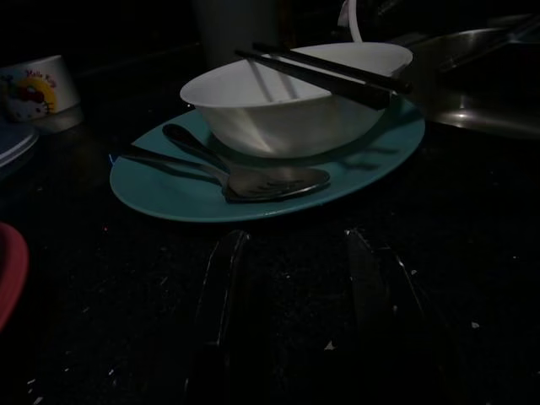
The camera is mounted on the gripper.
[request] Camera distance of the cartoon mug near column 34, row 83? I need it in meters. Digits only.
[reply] 0.389
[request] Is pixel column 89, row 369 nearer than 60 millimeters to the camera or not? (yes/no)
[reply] No.
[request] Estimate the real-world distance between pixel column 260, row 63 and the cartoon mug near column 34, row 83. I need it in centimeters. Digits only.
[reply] 29.5
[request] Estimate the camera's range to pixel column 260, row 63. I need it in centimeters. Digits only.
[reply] 26.8
